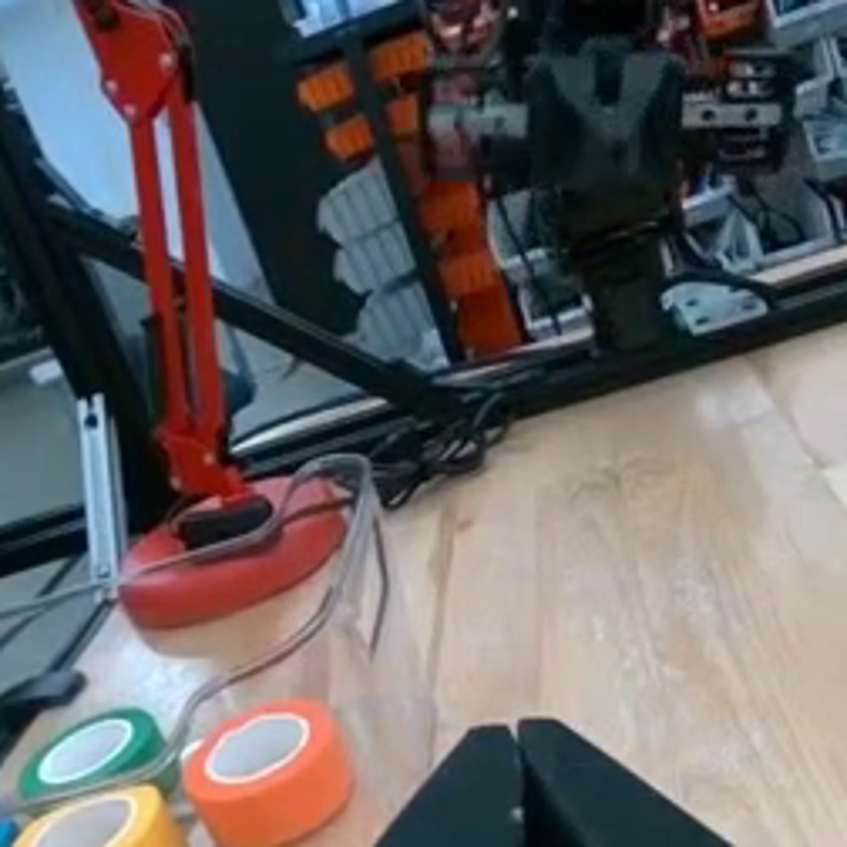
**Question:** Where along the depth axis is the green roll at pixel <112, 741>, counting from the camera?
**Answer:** 18.5 in.

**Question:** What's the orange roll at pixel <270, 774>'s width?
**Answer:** 2.4 in.

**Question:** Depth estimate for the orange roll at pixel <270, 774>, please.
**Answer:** 15.7 in.

